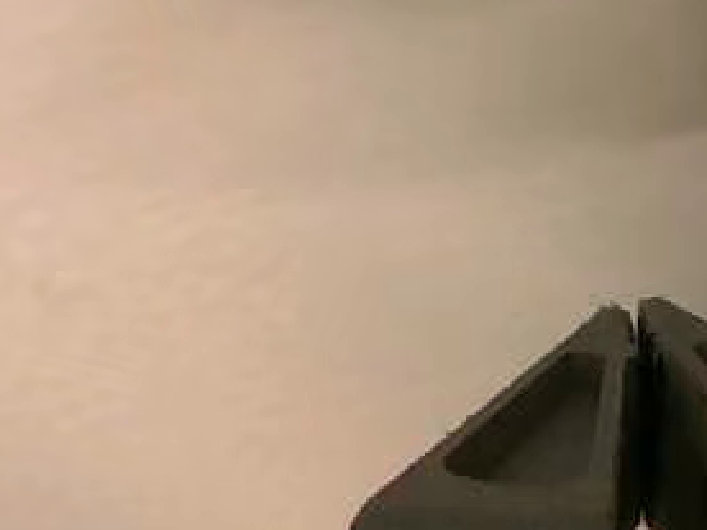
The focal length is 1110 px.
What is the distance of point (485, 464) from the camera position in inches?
3.81

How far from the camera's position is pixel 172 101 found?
0.600 feet

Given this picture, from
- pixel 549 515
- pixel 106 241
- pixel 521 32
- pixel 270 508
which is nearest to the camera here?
pixel 549 515

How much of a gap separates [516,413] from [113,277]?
0.426 ft

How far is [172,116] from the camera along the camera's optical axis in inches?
7.30

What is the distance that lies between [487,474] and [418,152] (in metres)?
0.095

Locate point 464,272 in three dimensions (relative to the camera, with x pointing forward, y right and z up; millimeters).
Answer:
(204, 21, -1)

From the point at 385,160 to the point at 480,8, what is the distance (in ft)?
0.113

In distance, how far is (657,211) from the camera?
7.31 inches

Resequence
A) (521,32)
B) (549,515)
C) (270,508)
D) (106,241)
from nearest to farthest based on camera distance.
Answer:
(549,515), (521,32), (106,241), (270,508)

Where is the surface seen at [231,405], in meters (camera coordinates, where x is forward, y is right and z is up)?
(0.245, -0.024, -0.029)

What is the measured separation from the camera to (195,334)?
0.748 feet

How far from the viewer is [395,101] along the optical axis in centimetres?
17.6

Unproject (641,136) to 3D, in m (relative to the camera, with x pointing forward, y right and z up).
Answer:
(0.174, 0.046, 0.020)

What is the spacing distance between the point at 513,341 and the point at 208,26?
8.7cm

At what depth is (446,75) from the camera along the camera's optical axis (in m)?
0.171

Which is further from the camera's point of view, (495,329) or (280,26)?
(495,329)

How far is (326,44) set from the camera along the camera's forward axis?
17.0 cm

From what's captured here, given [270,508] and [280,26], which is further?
[270,508]

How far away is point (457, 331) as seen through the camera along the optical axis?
21.7cm

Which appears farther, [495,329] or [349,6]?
[495,329]

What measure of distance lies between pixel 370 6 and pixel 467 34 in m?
0.015

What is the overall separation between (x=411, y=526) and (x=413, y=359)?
0.141 m
